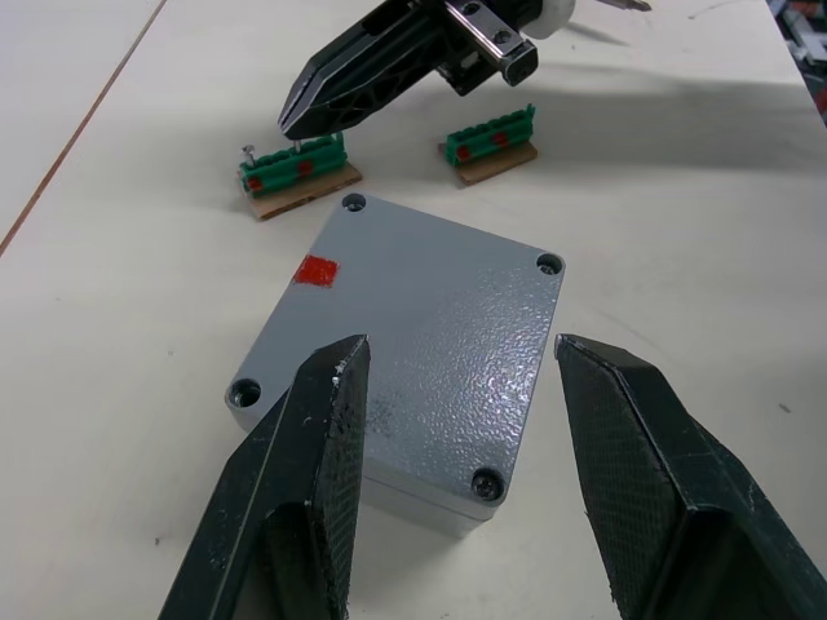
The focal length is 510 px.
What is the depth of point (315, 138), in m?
0.233
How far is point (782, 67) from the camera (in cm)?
32.2
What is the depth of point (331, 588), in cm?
6.4
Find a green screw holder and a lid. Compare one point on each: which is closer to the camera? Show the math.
Green screw holder: pixel (291, 167), depth ≈ 22.2 cm
Lid: pixel (427, 323), depth ≈ 13.6 cm
Depths: 13.6 < 22.2
Closer: lid
